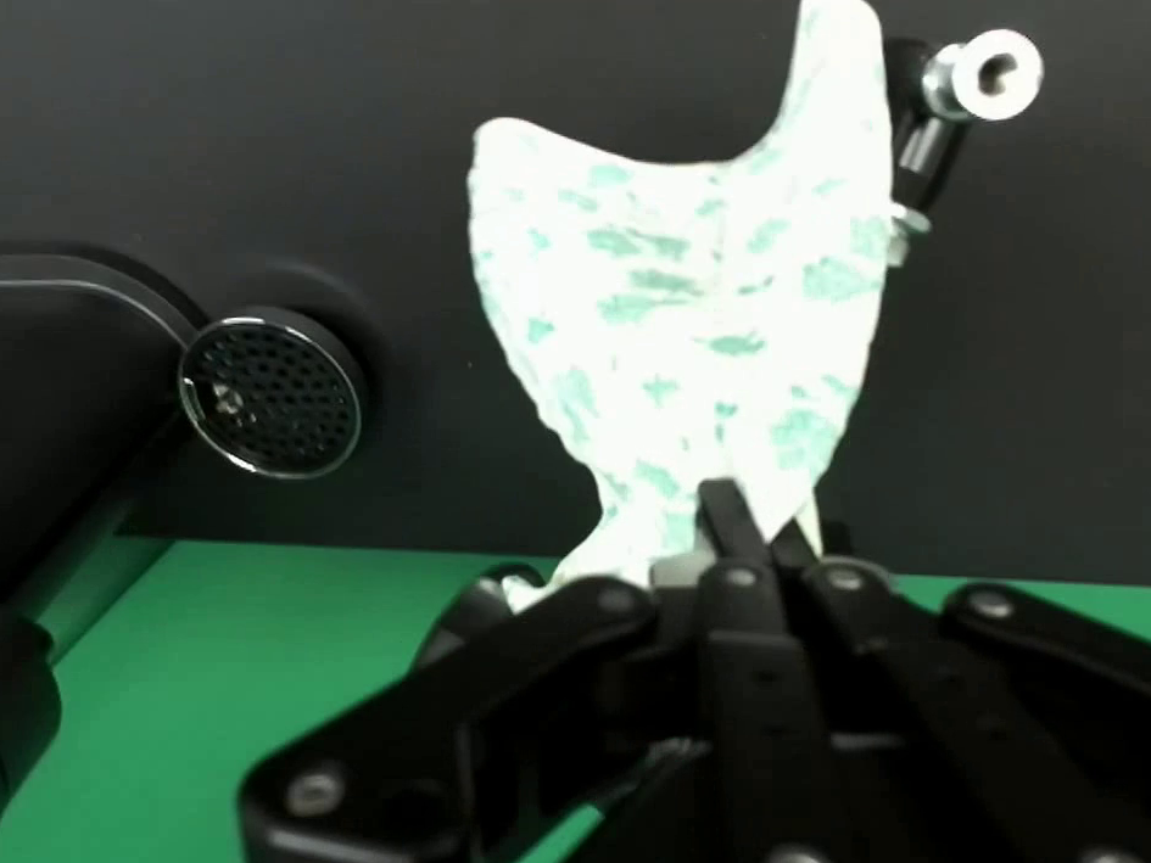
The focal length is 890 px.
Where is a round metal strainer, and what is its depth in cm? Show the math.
Pixel: (271, 385)
Edges: (208, 326), (342, 460)
Span in pixels = √((342 - 208)² + (460 - 326)²) = 190 px
Actual span ≈ 8.9 cm
Distance from the camera = focal length · actual span / span in pixels = 890 · 8.9 / 190 = 41.7 cm
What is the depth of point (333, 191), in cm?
40.7
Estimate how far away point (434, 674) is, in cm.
10.4
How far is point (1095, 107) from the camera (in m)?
0.356
